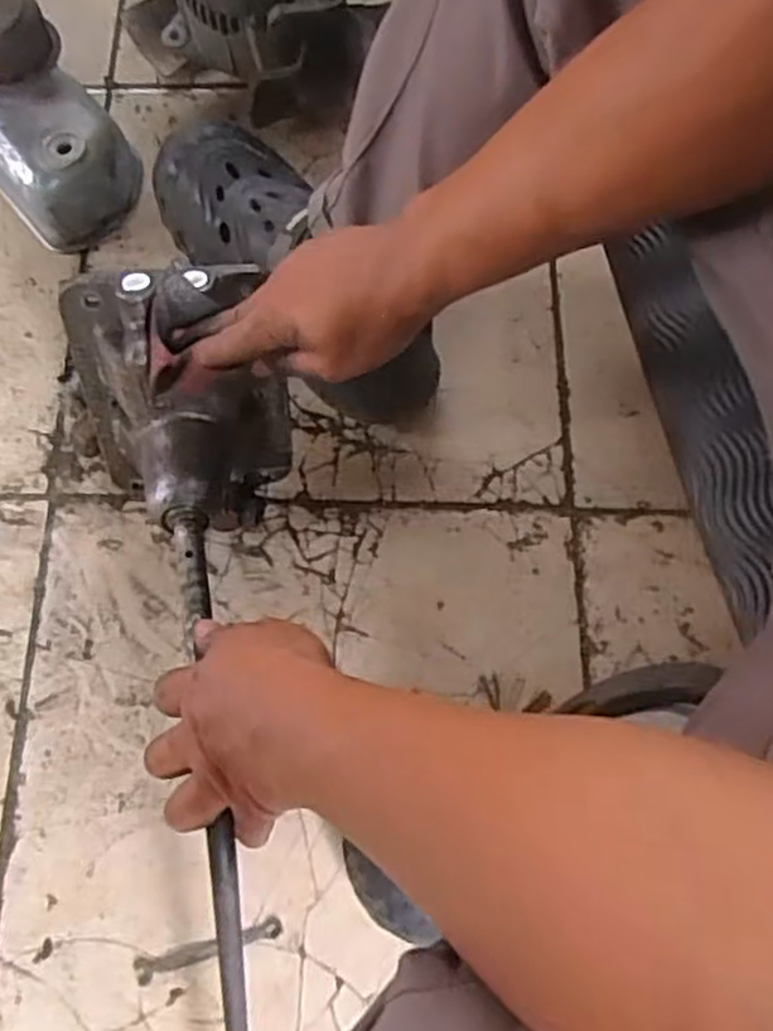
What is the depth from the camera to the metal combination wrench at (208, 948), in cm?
55.0
